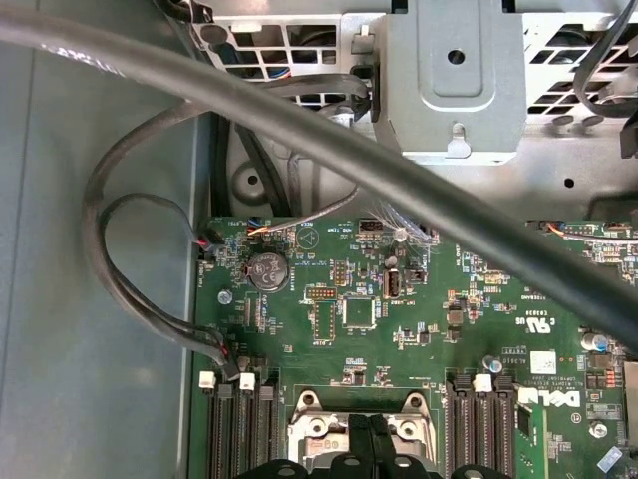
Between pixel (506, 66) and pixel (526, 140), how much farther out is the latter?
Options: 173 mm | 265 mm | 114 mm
114 mm
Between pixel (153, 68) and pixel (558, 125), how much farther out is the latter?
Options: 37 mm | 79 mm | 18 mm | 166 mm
166 mm
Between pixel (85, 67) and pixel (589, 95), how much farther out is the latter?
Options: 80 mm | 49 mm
80 mm
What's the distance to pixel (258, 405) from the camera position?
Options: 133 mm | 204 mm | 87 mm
204 mm
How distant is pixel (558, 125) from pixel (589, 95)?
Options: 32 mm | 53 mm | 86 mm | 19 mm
32 mm
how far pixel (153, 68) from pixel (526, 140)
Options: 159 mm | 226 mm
226 mm
